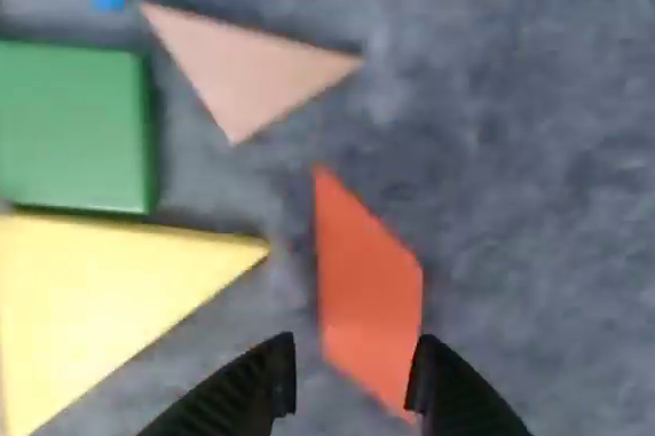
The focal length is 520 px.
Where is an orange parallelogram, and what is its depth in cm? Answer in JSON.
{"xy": [368, 291], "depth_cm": 14.0}
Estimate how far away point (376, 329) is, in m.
0.143
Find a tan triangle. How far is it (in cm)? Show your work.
Pixel: (243, 72)
Opposite edges: (224, 134), (252, 29)
Size in pixels = sqrt((252 - 224)^2 + (134 - 29)^2) = 109 px
Physical size ≈ 2.3 cm
Depth = focal length * physical size / size in pixels = 520 * 2.3 / 109 = 11.0 cm
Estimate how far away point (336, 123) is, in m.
0.127
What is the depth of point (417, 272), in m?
0.139
